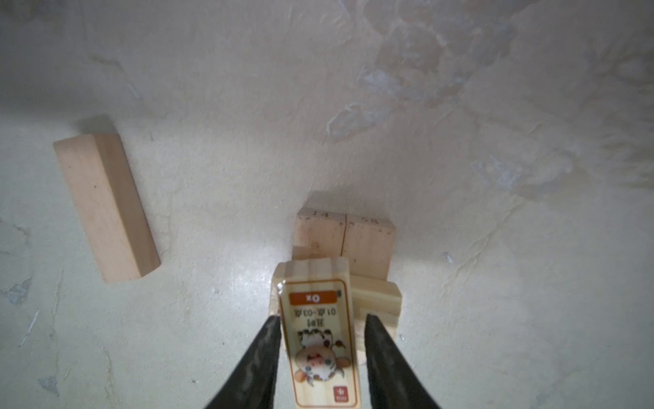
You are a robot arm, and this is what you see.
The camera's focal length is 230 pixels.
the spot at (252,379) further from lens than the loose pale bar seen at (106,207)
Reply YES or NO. NO
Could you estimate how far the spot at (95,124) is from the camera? 128 millimeters
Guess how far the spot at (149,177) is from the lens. 131 millimeters
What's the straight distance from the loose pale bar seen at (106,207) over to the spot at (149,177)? 24 millimeters
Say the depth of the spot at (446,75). 109 millimeters
